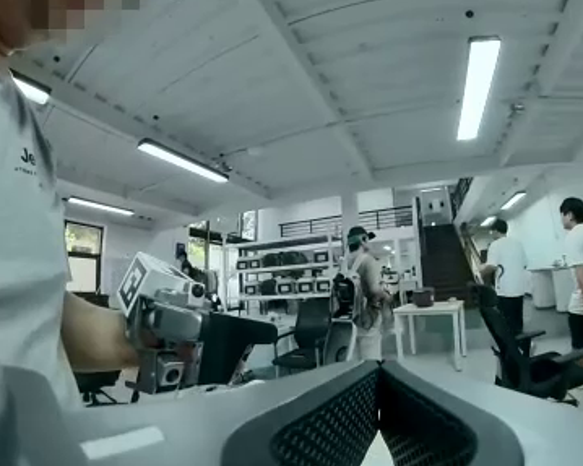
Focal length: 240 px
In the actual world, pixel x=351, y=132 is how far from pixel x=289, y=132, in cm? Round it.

73 cm

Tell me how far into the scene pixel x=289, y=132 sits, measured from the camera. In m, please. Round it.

2.91 m

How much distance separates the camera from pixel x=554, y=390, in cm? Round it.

68 cm

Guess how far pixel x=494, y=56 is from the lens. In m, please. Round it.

0.97 m

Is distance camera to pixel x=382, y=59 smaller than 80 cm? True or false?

false

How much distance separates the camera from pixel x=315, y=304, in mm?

2872 mm

